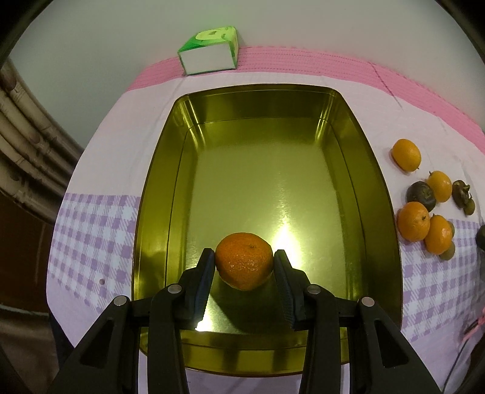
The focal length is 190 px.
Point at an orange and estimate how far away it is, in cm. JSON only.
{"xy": [243, 255], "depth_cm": 11.0}
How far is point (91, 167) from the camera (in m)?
0.211
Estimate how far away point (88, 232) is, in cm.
16.9
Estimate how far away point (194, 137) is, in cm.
20.0
